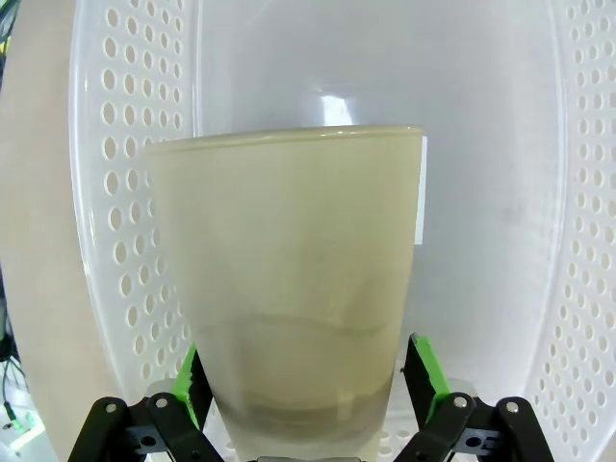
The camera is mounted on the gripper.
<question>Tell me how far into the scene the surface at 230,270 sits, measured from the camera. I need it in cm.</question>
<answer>That's 7.4 cm.</answer>
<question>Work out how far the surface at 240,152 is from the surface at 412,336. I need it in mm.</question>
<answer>Around 101 mm.</answer>
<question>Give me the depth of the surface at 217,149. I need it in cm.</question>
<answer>Roughly 6.3 cm.</answer>
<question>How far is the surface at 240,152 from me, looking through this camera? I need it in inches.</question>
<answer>Its depth is about 2.5 in.</answer>
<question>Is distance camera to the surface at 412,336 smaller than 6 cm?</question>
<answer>No</answer>
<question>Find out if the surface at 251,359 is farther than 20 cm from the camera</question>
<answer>No</answer>
